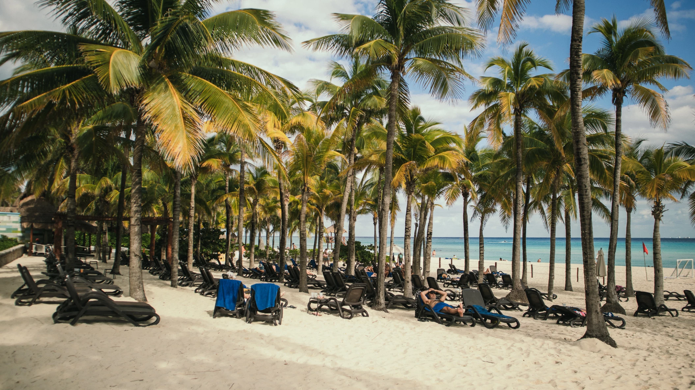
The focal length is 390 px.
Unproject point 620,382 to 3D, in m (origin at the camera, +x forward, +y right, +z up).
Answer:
(5.64, 3.93, -2.70)

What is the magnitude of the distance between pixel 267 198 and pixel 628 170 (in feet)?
85.7

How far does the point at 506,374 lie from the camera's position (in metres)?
5.82

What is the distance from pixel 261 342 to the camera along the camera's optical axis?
22.4 feet

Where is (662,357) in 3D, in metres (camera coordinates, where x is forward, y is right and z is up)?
(7.09, 5.71, -2.96)

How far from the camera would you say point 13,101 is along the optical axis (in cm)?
859

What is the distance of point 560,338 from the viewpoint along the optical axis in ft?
27.6

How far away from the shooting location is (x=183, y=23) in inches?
329

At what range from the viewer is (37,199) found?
80.4ft

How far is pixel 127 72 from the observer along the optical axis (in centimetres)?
744

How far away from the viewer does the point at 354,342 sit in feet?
24.3

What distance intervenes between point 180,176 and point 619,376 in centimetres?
1373

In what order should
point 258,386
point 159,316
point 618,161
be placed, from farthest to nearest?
point 618,161
point 159,316
point 258,386

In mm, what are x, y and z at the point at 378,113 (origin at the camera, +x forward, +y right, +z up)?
(18812, 1482, 3931)

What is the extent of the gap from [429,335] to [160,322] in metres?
5.37

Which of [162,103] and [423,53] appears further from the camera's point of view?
[423,53]

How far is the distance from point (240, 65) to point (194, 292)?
682cm

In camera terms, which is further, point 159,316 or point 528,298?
point 528,298

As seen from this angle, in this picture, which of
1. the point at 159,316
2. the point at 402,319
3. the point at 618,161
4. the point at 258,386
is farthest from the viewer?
the point at 618,161

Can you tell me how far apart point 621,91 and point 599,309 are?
8.10 metres

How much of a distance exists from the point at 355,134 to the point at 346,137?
1.60m

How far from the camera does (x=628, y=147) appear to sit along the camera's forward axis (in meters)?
16.6

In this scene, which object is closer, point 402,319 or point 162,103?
point 162,103
